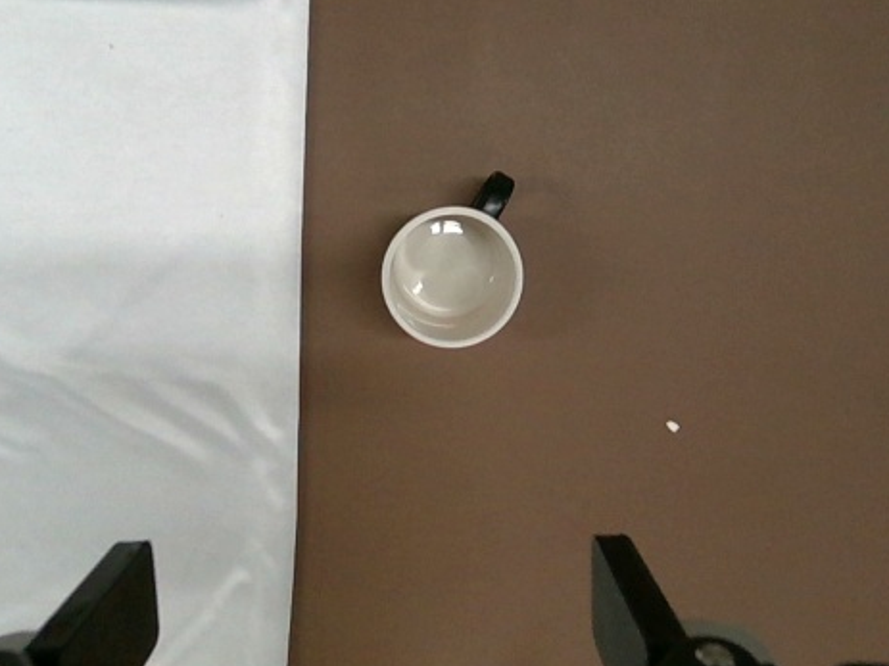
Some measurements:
- fingertips to the cup along approach axis: 42.4 cm
- TCP lateral offset to the cup: right by 3.6 cm
